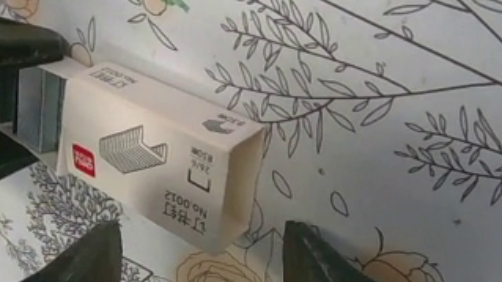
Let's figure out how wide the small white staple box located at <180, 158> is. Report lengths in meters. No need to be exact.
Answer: 0.03 meters
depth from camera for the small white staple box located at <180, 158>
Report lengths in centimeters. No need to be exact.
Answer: 15 centimeters
